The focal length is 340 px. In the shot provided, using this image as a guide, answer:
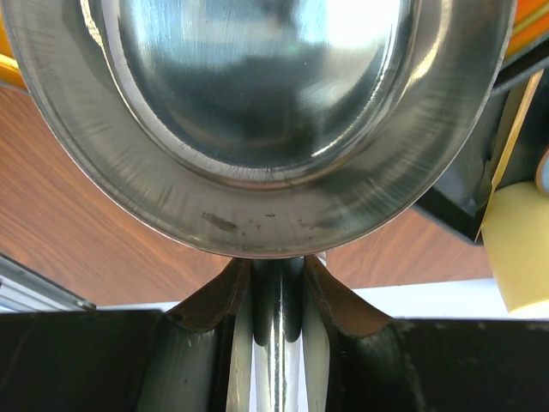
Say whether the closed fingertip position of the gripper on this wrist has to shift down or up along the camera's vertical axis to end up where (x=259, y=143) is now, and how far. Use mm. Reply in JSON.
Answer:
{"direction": "up", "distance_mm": 41}

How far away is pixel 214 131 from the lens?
113 mm

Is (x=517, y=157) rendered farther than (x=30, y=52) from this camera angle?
Yes

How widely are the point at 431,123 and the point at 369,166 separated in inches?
0.91

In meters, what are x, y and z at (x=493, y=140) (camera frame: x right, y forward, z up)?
(0.149, 0.235, 0.050)

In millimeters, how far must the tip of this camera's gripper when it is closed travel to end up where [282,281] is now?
39

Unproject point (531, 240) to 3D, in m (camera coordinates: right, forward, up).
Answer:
(0.202, 0.270, -0.024)

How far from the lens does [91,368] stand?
1.26 inches

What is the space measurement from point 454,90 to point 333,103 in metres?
0.037

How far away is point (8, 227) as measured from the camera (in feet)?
0.959

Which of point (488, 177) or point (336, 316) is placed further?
point (488, 177)

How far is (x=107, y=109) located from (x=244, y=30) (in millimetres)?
48

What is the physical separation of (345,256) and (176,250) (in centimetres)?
19.9

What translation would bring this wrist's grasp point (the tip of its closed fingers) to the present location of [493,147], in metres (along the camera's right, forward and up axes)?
(0.153, 0.089, 0.064)

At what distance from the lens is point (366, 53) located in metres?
0.109

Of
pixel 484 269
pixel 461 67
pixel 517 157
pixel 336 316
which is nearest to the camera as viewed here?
pixel 336 316

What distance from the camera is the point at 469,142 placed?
23.7cm

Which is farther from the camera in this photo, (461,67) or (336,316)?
(461,67)

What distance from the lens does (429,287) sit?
633 mm

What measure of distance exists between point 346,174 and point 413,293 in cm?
58.2

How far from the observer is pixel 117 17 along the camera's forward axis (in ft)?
0.320

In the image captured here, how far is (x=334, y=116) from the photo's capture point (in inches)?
4.51

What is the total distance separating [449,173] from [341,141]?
0.192m

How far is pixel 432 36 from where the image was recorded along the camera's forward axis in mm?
103

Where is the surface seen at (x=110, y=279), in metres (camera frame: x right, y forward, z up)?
(-0.218, 0.426, -0.086)

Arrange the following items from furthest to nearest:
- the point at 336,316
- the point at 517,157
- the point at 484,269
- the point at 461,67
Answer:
the point at 484,269, the point at 517,157, the point at 461,67, the point at 336,316

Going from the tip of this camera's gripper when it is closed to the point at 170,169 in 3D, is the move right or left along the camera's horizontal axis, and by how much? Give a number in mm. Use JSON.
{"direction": "left", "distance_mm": 35}
